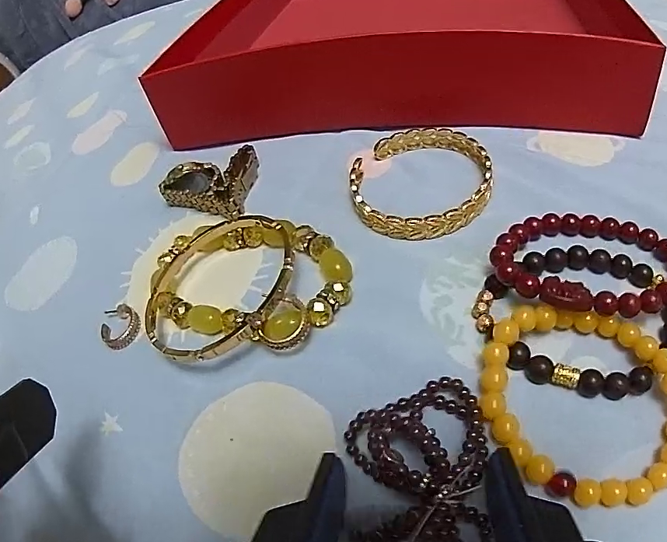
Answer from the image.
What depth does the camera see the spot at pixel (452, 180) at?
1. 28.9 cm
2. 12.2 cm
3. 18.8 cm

3

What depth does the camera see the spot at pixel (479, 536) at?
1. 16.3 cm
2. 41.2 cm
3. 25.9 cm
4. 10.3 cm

4

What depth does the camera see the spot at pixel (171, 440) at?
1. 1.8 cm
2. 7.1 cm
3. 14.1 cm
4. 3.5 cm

3

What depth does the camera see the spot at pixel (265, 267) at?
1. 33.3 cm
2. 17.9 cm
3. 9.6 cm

2

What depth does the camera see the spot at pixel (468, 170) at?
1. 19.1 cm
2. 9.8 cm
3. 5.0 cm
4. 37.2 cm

1

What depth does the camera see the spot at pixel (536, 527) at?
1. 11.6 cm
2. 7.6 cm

2

